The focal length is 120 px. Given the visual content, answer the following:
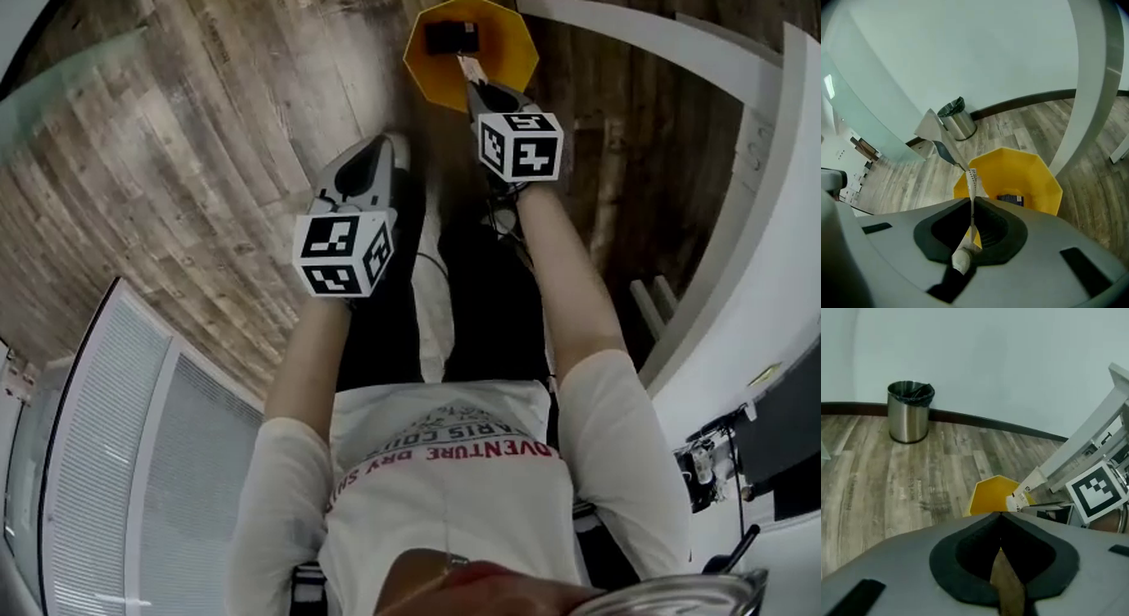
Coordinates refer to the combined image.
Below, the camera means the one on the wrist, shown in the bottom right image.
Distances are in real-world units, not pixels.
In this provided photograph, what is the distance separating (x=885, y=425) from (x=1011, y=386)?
0.963 meters

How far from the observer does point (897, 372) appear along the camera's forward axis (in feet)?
1.957

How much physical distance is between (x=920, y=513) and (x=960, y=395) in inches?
30.76

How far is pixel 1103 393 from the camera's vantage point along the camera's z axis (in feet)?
3.244

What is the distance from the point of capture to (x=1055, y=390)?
2.963 ft

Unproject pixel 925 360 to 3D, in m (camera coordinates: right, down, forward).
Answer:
(-0.321, -0.587, 0.588)

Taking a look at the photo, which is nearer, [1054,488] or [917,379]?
[917,379]

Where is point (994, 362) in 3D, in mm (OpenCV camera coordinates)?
(103, -667, 671)

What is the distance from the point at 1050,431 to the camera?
140.3 cm

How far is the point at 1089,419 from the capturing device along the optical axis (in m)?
0.244

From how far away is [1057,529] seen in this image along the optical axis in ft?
0.215

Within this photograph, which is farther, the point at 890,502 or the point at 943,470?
the point at 943,470

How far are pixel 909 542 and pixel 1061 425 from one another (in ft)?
6.063

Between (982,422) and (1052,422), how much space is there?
0.921 meters

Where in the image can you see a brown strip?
(1007,587)

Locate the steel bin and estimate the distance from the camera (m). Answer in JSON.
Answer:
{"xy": [910, 410], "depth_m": 0.567}

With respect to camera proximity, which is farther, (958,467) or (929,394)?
(958,467)

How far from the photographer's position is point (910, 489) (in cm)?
56.1

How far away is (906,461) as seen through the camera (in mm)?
645
